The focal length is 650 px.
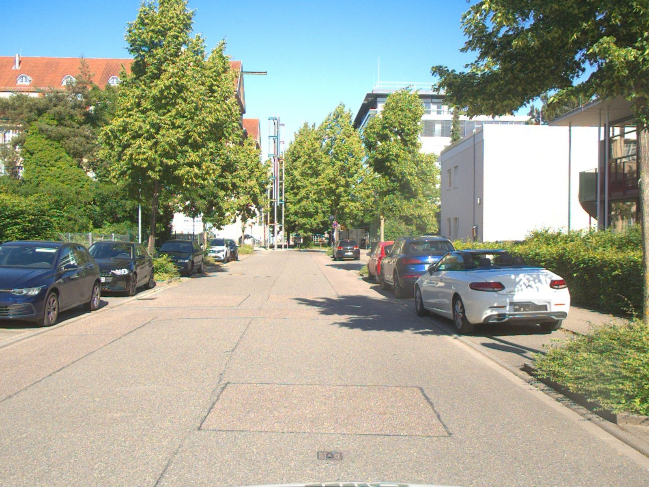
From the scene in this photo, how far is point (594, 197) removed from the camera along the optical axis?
30194mm

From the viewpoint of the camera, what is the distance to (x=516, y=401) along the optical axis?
6.48m

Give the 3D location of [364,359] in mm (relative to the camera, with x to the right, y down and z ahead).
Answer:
(540, 1493, 8882)

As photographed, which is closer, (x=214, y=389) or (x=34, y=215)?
(x=214, y=389)

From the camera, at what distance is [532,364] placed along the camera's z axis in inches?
312

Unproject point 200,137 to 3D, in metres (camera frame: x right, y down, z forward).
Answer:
(-4.02, -3.28, 21.20)

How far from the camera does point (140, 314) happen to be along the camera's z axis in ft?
46.2

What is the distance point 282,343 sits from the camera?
9.98 meters

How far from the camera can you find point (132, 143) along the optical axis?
69.6 ft

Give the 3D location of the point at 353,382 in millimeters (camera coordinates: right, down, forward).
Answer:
(324, 1462, 7254)

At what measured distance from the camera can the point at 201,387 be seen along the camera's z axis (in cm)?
693

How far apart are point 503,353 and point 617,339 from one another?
2257 millimetres

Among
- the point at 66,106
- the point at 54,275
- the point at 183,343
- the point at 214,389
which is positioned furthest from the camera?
the point at 66,106

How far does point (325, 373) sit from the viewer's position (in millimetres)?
7803

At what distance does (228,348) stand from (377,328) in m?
3.51

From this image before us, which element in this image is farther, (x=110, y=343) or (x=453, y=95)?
(x=110, y=343)

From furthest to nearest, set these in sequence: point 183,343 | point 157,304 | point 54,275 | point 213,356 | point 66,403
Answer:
point 157,304, point 54,275, point 183,343, point 213,356, point 66,403

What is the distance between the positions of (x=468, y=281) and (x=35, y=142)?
30.5 m

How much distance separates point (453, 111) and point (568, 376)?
9.82ft

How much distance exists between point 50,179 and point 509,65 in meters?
31.6

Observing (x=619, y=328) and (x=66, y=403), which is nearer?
(x=66, y=403)

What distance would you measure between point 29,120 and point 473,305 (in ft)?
106

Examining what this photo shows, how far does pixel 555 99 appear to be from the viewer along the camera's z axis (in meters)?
7.45
